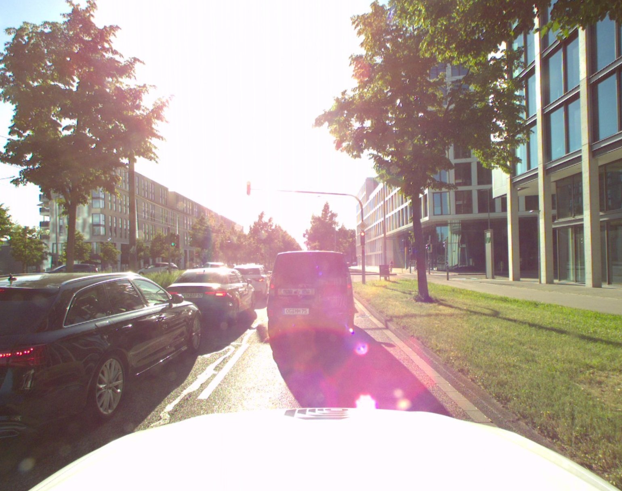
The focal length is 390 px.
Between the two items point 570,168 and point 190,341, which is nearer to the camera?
point 190,341

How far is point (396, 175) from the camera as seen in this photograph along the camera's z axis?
13.2m

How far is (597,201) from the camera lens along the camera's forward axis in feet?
66.9

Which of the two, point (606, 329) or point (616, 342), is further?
point (606, 329)

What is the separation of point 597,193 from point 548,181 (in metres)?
4.37

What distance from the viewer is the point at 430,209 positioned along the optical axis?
49314 mm

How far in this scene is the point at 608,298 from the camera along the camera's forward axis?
14.7 metres

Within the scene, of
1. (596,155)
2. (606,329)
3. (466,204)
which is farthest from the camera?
(466,204)

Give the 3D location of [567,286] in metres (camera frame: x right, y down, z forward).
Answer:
(13.70, 2.20, 20.78)

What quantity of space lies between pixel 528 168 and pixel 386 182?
17589mm

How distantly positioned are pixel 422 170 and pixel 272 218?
57.4m

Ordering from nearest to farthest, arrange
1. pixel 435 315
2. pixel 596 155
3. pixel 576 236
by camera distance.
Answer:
1. pixel 435 315
2. pixel 596 155
3. pixel 576 236

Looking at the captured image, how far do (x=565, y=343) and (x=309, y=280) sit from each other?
4513 mm

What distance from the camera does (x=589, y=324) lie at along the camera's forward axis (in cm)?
818

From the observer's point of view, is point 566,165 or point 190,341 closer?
point 190,341

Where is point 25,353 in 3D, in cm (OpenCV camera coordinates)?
(-230, 86, 313)

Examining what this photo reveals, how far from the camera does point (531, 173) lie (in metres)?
26.4

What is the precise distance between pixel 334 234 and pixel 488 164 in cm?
5379

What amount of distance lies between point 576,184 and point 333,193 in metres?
15.4

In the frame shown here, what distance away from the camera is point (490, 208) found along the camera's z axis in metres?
40.1

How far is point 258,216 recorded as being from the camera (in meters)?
69.9

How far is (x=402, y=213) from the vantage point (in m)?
65.2

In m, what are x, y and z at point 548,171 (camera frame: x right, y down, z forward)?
(14.86, -4.54, 24.60)
